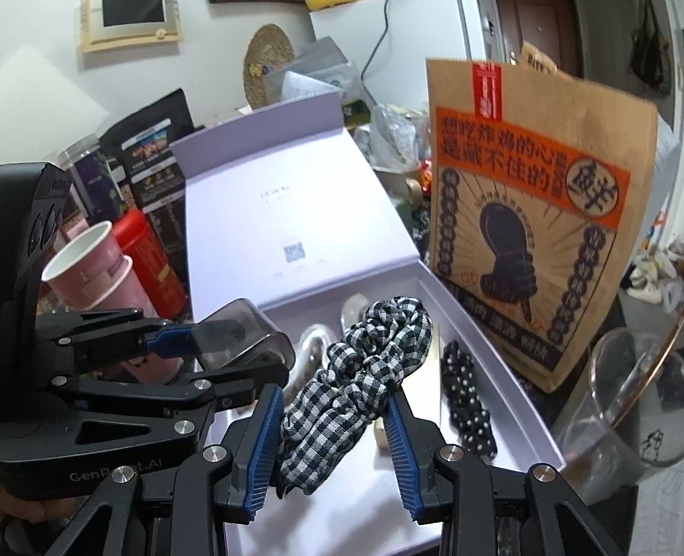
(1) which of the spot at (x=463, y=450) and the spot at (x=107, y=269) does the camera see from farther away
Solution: the spot at (x=107, y=269)
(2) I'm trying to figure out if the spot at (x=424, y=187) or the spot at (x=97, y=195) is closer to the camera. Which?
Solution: the spot at (x=97, y=195)
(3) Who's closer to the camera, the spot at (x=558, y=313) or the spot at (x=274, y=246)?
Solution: the spot at (x=558, y=313)
